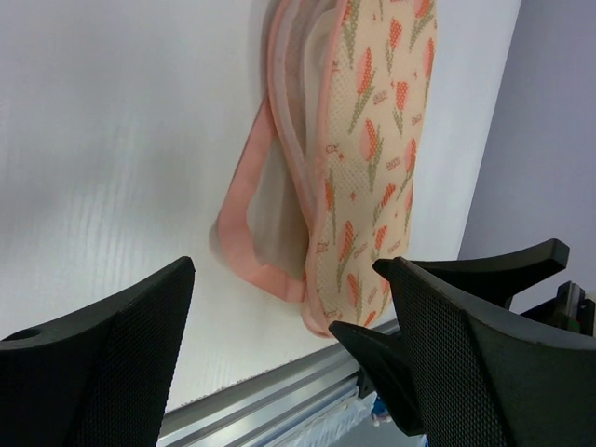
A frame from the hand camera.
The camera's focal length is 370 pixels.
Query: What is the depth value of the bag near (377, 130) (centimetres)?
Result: 27
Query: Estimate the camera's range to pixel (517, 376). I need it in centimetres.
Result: 7
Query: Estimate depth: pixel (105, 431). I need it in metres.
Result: 0.08
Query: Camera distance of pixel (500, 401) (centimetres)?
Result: 7
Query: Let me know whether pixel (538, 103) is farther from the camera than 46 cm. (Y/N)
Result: Y.
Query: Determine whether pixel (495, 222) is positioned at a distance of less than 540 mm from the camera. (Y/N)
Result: N.
